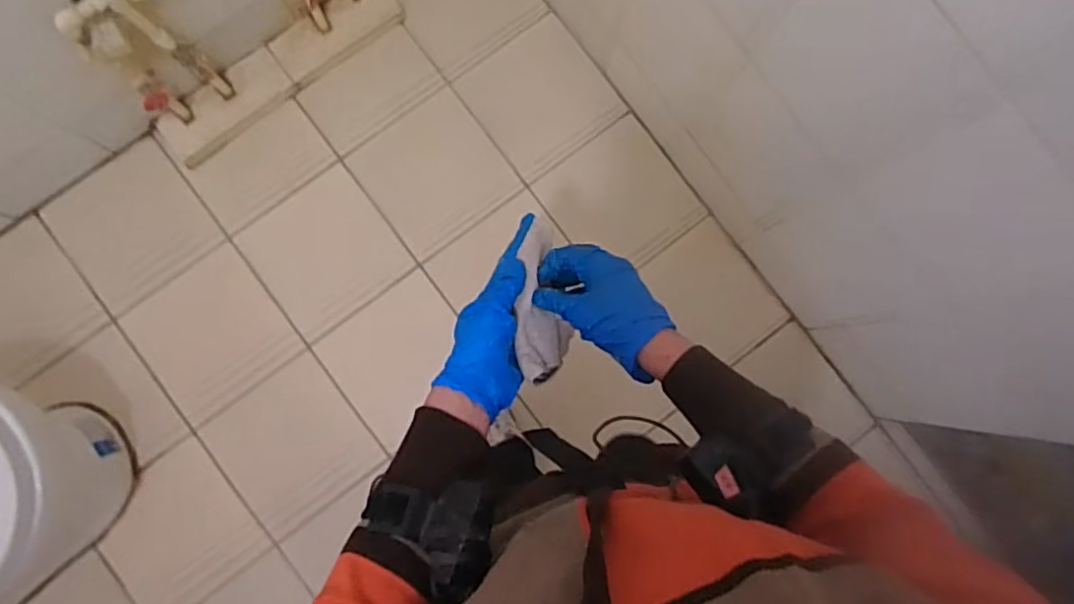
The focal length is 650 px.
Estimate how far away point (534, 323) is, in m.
0.58
